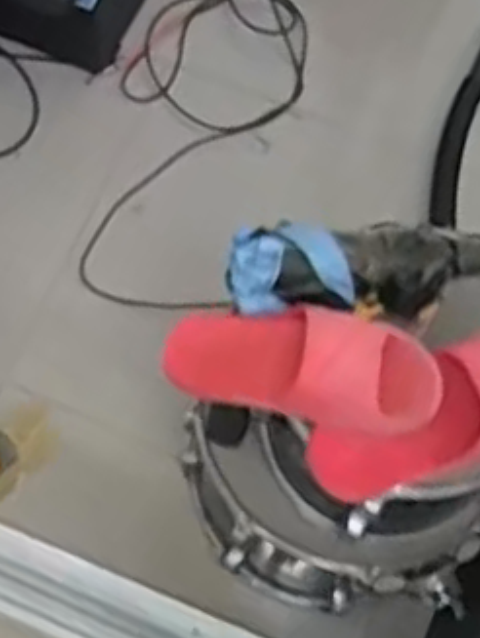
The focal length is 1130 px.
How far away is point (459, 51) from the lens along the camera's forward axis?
6.157 ft

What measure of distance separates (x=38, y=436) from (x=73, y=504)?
52.79 inches

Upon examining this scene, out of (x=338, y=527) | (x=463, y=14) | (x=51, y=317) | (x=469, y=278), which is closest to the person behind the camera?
(x=469, y=278)

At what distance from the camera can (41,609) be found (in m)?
1.408

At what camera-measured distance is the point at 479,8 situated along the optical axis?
1919 millimetres

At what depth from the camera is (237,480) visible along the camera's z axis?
1.293 meters

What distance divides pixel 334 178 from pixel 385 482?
853 mm

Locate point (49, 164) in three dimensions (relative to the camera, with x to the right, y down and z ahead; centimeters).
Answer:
(-30.1, -24.4, 175.9)

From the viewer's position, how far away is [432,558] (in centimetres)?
127.7

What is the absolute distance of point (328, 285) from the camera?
3.442 feet

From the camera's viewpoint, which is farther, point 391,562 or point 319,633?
point 319,633

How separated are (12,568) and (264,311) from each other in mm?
564

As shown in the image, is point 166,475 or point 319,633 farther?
point 166,475

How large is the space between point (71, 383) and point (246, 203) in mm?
394

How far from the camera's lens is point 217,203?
5.838 feet

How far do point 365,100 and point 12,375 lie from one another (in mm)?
721

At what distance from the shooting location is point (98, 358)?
176.1cm

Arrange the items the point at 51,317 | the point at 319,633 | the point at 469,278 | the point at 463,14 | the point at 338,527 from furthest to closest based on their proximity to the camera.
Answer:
the point at 463,14
the point at 51,317
the point at 319,633
the point at 338,527
the point at 469,278

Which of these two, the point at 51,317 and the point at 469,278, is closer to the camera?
the point at 469,278

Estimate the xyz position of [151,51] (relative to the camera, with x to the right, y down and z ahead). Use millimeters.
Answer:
(-147, -441, 1848)

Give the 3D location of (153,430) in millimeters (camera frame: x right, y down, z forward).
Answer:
(-140, 178, 1801)

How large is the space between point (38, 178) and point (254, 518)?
0.729m

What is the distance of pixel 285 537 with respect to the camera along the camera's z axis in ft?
4.214
